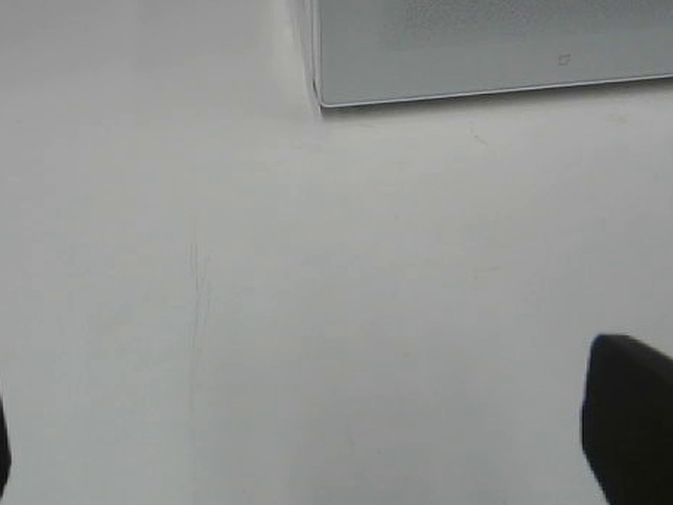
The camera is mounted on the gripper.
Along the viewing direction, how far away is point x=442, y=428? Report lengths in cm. ~39.3 cm.
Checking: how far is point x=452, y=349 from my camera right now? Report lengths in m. ~0.422 m.
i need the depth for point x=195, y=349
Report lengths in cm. ~42.3 cm.
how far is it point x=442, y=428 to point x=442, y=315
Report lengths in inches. ~2.8 in.
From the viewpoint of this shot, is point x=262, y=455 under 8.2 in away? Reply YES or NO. NO.
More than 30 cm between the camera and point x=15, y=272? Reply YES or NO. YES.
